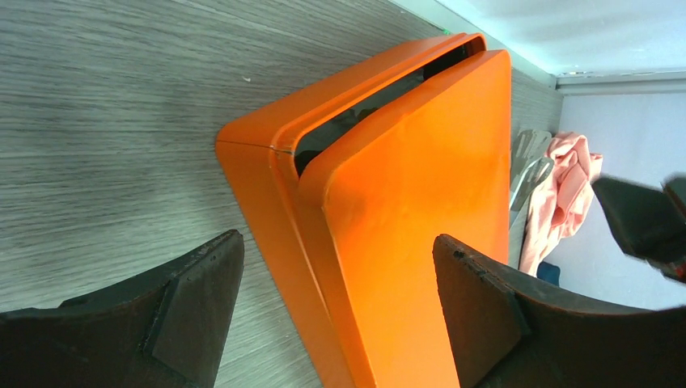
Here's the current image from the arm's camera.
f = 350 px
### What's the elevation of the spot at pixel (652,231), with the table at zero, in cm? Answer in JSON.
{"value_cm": 17.0}

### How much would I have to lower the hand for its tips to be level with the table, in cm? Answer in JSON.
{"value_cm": 7.4}

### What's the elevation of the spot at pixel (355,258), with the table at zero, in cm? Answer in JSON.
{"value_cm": 7.8}

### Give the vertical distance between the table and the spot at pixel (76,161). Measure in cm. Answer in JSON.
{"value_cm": 0.0}

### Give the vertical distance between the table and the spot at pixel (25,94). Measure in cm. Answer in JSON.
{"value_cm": 0.0}

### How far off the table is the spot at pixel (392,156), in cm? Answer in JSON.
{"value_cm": 7.8}

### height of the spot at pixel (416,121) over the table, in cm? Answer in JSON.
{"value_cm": 7.8}

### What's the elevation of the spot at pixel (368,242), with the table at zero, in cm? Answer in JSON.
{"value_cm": 7.8}

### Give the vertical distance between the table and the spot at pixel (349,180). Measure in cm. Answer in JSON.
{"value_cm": 7.9}

